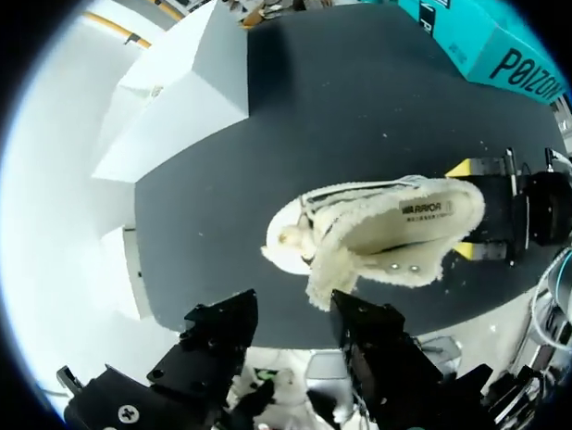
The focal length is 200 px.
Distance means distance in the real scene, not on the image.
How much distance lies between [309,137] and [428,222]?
7.41 inches

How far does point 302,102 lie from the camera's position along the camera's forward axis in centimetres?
25.9

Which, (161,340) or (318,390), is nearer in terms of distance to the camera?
(318,390)

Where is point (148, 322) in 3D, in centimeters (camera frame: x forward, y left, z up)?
(97.0, 98.3, -73.4)

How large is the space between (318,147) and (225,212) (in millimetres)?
169

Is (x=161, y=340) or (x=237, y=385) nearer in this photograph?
(x=161, y=340)

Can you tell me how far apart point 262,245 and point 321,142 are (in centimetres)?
16.4

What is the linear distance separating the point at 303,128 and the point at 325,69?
0.118 meters

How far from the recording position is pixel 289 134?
26.4cm

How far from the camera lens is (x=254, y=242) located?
0.277 meters

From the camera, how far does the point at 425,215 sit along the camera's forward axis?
7.21 inches

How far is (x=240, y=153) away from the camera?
291 mm

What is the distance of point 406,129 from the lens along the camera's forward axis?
0.209 meters

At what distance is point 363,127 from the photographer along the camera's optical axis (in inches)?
9.04

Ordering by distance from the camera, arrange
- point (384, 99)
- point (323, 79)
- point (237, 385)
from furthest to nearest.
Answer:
1. point (237, 385)
2. point (323, 79)
3. point (384, 99)

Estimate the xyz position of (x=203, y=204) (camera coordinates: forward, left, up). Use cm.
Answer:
(31.3, 14.1, 1.9)

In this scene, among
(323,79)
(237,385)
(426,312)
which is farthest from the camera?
(237,385)

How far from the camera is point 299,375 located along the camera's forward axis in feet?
3.223

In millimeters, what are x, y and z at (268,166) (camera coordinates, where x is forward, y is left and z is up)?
(273, 25, 69)

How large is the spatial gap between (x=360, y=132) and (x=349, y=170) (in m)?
0.055

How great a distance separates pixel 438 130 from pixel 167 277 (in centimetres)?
55.0

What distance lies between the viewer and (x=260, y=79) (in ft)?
0.935

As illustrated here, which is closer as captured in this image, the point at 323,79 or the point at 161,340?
the point at 323,79
